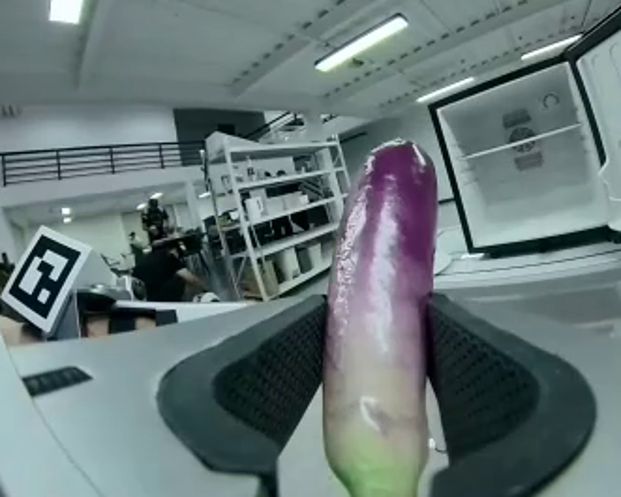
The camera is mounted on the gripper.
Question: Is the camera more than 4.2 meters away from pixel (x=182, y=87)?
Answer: no

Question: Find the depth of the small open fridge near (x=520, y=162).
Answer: 0.70 meters

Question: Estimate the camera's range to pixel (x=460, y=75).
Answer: 3.90 meters

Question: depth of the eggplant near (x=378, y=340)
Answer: 0.10 meters

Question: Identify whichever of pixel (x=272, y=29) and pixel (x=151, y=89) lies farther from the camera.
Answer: pixel (x=151, y=89)

